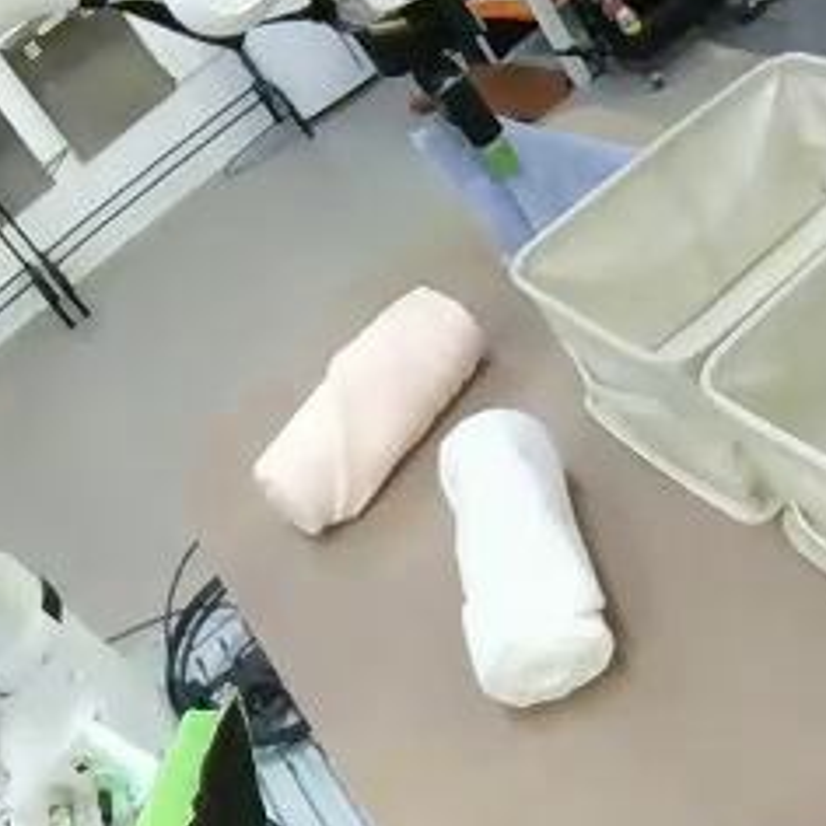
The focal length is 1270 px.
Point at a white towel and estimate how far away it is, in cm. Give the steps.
Location: (540, 638)
Opposite edges: (458, 570), (582, 543)
Size in the image = sqrt((582 - 458)^2 + (570 - 543)^2) = 127 px
True size ≈ 7.8 cm
Depth = focal length * true size / size in the image = 1270 * 7.8 / 127 = 78.0 cm
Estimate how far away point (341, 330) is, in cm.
123.0
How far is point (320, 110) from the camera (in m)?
4.320
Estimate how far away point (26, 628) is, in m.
0.997
